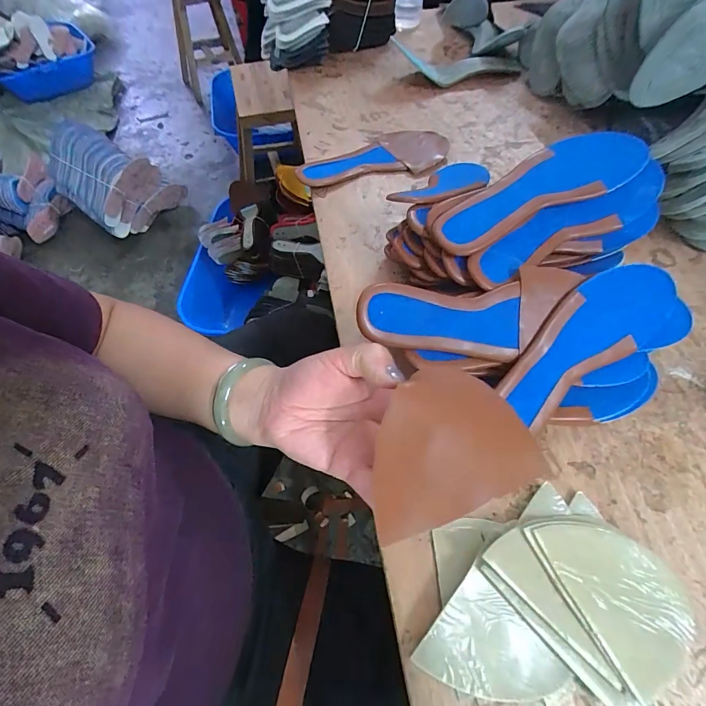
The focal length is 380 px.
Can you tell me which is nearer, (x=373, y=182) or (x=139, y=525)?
(x=139, y=525)

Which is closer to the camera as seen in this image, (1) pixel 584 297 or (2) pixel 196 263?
(1) pixel 584 297

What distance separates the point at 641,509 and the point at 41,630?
1.323 feet

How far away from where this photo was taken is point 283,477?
39.63 inches

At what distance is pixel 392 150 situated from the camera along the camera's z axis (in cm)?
55.2

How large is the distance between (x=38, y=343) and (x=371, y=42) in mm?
849

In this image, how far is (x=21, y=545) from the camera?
161 millimetres

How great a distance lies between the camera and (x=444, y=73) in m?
0.67

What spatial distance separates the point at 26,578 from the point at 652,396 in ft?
1.55

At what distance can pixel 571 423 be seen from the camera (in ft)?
1.18

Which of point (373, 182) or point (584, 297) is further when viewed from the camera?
point (373, 182)

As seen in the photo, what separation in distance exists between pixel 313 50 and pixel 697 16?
54.8cm

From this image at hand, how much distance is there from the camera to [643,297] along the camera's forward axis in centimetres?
35.5

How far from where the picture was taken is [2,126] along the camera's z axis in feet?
5.82

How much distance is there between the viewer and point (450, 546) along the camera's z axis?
0.31 metres

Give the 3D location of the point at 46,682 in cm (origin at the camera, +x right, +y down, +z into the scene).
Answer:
(-11.8, 12.6, 15.0)

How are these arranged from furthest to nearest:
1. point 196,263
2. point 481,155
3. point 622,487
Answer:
1. point 196,263
2. point 481,155
3. point 622,487

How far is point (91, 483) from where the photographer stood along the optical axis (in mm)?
193

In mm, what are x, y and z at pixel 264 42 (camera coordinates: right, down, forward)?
(-187, -659, 762)

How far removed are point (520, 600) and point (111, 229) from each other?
1498mm

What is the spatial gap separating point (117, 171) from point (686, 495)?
1625 millimetres

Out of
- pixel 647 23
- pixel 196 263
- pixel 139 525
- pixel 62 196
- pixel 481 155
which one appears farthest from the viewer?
pixel 62 196

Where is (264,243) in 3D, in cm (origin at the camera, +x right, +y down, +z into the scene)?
(-28.7, -35.6, 119.7)
